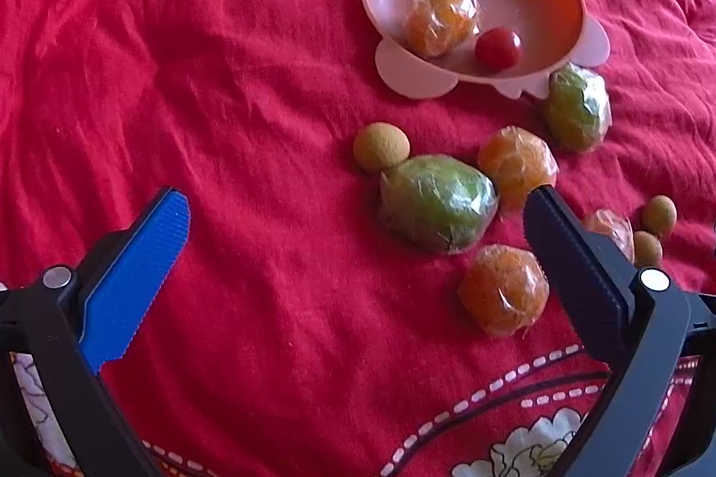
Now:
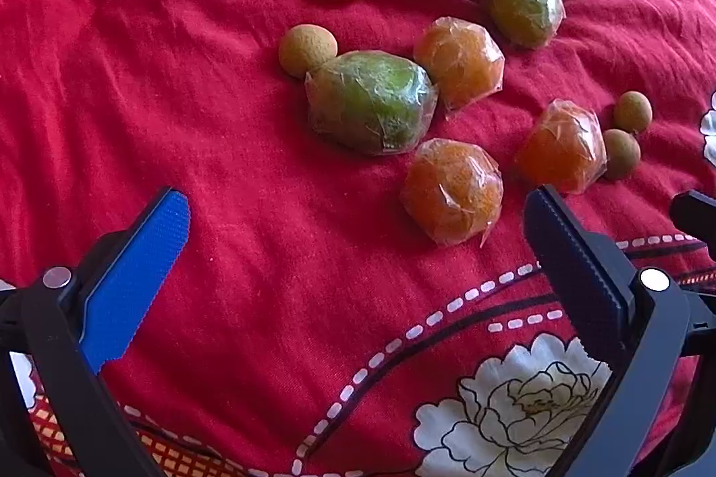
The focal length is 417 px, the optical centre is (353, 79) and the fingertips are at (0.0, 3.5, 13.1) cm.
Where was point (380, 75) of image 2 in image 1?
[455, 188]
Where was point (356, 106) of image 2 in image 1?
[431, 215]
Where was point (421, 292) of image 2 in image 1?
[469, 373]
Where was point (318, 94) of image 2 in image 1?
[394, 198]
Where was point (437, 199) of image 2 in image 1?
[495, 301]
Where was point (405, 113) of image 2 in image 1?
[473, 223]
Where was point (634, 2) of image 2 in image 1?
[671, 107]
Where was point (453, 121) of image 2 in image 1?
[506, 222]
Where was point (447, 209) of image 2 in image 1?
[502, 310]
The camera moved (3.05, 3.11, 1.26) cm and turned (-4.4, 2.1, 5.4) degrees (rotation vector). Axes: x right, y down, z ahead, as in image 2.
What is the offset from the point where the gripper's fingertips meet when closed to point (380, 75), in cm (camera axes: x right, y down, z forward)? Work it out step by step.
In image 1: (455, 188)
Lens distortion: small
Without the rotation = (455, 188) rotated by (4.4, -2.1, -5.4) degrees = (446, 145)
Disparity in y = 145 - 75 = 70 px
Pixels from centre = 145 - 79 = 66 px
Depth = (focal length * move down - pixels from centre * move ahead) / disparity = (417 * 3.11 - 66 * 1.26) / 70 = (1296.87 - 83.16) / 70 = 1213.71 / 70 = 17.3 cm
Right of the camera = (x - centre x) * depth / focal length = (380 - 353) * 17.3 / 417 = 1.1 cm
Down from the camera = (y - centre y) * depth / focal length = (75 - 79) * 17.3 / 417 = -0.2 cm
Offset = (right, down, depth) - fingertips = (1.1, -0.2, 17.3) - (0.0, 3.5, 13.1) = (1.1, -3.7, 4.2) cm
Between the fingers? no
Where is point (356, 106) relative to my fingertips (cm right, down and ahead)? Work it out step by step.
In image 1: (431, 215)
Lens distortion: too large to triangulate
Estimated depth ~ 16.3 cm
Right of the camera = (x - centre x) * depth / focal length = (356 - 353) * 16.3 / 417 = 0.1 cm
Down from the camera = (y - centre y) * depth / focal length = (106 - 79) * 16.3 / 417 = 1.1 cm
Offset = (right, down, depth) - fingertips = (0.1, 1.1, 16.3) - (0.0, 3.5, 13.1) = (0.1, -2.4, 3.2) cm
Between the fingers? no
